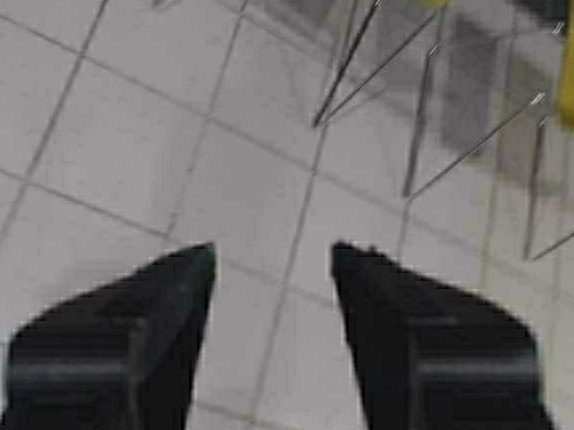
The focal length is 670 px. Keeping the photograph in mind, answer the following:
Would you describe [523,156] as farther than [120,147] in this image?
Yes

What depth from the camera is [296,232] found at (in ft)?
4.940

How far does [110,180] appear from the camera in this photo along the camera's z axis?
1330 mm

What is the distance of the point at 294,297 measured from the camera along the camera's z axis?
1453mm

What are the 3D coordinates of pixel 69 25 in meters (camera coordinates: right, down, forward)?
(-0.444, -0.387, 1.370)

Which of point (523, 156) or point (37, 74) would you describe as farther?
point (523, 156)

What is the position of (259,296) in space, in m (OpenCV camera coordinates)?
(-0.058, 0.174, 1.409)

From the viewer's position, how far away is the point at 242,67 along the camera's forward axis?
1554 mm

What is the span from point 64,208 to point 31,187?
7.1 cm

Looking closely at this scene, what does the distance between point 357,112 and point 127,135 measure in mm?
604

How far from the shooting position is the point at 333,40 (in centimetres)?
170.3

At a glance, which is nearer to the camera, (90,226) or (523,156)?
(90,226)

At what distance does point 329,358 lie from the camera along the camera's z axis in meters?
1.436

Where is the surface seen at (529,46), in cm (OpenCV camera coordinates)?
(74.5, -51.8, 206.0)

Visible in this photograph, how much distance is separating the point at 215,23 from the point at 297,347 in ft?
2.492

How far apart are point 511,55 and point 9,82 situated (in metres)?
1.417

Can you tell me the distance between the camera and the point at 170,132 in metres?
1.421

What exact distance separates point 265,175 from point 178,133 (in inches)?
8.54

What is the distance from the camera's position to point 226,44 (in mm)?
1546

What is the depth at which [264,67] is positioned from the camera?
1.587 metres

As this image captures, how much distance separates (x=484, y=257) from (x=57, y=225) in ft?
3.412
